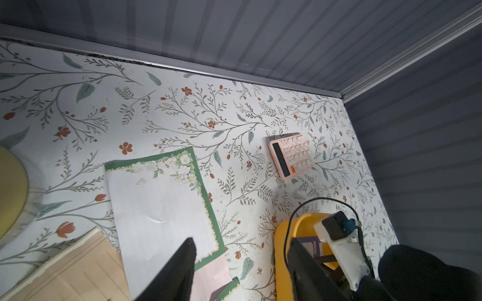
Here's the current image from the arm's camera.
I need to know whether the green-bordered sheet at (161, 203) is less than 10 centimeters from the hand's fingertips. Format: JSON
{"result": false}
